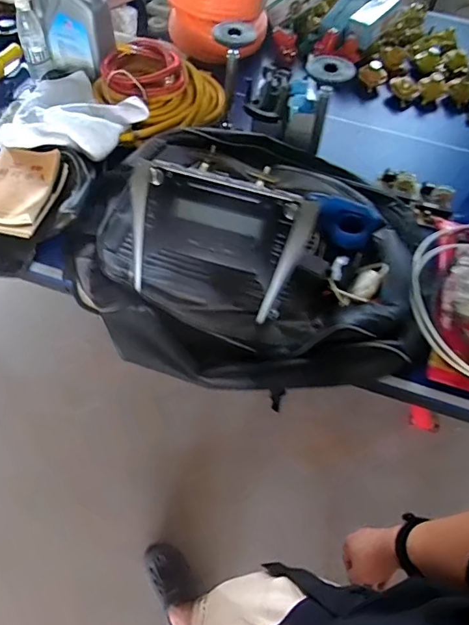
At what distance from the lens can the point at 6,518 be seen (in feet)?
5.301

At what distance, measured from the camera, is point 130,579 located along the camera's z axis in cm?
159.1

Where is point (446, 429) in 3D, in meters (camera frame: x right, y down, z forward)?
(0.745, 0.412, 1.624)

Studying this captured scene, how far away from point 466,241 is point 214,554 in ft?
4.149

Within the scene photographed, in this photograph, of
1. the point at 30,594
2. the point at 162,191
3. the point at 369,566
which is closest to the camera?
the point at 369,566

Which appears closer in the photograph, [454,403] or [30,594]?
[454,403]

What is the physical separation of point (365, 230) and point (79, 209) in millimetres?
594

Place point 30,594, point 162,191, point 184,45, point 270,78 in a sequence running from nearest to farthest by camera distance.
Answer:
1. point 162,191
2. point 270,78
3. point 184,45
4. point 30,594

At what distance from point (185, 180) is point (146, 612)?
1492mm

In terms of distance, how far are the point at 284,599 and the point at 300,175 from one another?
2.686 feet

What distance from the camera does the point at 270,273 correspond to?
2.632ft

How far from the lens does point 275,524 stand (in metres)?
1.547

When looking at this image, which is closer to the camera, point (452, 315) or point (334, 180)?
point (452, 315)

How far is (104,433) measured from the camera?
1.685 m

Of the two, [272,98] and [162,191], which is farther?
[272,98]

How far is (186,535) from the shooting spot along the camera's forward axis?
157.7cm

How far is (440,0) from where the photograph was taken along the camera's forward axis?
2.296 m

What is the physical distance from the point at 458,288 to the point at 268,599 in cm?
66.0

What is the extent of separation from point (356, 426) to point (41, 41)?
1.615 meters

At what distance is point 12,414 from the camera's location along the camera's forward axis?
1.678 metres

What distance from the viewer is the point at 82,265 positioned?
34.93 inches

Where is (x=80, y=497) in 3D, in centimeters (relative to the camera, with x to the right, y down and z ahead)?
(-56.3, 67.7, 166.7)

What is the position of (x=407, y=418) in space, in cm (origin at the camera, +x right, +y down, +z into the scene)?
(62.2, 37.9, 165.7)
